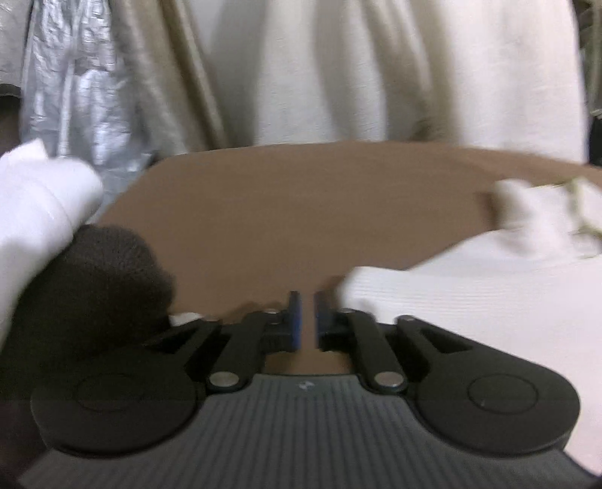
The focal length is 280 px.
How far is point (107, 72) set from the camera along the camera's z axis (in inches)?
19.90

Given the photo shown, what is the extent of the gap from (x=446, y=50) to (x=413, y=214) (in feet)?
1.12

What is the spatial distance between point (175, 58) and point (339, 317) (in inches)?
35.40

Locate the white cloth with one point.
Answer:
(470, 301)

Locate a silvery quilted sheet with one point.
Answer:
[83,94]

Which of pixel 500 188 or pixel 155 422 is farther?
pixel 500 188

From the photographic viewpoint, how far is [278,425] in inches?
1.95

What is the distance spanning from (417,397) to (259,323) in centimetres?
6.1

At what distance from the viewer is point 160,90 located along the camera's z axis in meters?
0.62

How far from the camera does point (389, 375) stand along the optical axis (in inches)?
2.55

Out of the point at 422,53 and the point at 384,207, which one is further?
the point at 422,53

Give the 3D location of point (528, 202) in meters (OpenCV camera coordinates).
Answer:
(0.209, -0.045, 0.202)

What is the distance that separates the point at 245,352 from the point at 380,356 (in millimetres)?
39

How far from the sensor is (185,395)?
55 mm

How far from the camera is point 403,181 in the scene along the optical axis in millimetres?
279

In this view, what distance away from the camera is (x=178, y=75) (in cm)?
66.1

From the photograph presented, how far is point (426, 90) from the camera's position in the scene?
39.9 centimetres

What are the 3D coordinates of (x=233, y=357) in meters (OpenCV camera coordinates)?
(-0.021, 0.031, 0.074)

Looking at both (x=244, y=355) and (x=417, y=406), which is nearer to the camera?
(x=417, y=406)
